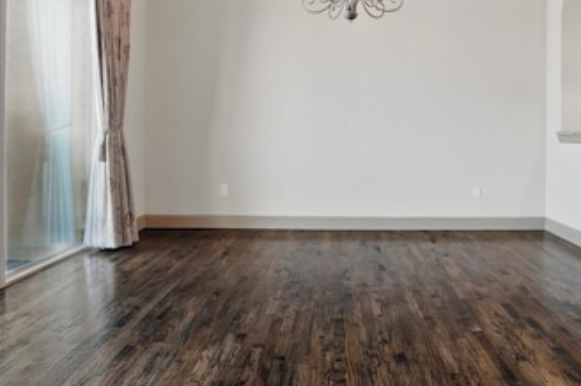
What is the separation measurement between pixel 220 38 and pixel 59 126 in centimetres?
188

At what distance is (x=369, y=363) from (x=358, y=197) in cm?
321

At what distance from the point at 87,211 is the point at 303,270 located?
2.12m

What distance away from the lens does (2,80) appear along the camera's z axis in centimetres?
368

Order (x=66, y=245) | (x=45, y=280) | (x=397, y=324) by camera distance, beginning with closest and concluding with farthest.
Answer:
1. (x=397, y=324)
2. (x=45, y=280)
3. (x=66, y=245)

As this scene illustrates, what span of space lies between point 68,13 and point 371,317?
3599 mm

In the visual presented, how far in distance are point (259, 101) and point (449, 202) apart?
228 cm

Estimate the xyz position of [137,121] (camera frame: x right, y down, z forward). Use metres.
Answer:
(-1.55, -0.76, 5.63)

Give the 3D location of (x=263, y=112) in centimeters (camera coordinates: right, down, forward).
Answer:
(-27, -87, 564)

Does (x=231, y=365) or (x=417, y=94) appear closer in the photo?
(x=231, y=365)

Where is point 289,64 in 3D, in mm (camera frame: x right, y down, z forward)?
(4, -1369, 5544)

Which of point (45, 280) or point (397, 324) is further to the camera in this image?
point (45, 280)

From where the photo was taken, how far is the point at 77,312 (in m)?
3.40

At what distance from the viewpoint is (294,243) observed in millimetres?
5128

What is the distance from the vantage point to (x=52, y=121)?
4.46 m

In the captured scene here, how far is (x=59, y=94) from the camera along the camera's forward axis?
14.9 ft

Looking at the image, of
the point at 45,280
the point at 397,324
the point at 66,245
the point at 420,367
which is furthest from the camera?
the point at 66,245

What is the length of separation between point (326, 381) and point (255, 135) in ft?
11.8

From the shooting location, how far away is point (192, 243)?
5217 millimetres

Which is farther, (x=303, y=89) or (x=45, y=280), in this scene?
(x=303, y=89)

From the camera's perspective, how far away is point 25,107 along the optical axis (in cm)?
409

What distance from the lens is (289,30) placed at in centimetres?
550

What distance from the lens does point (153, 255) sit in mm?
4776
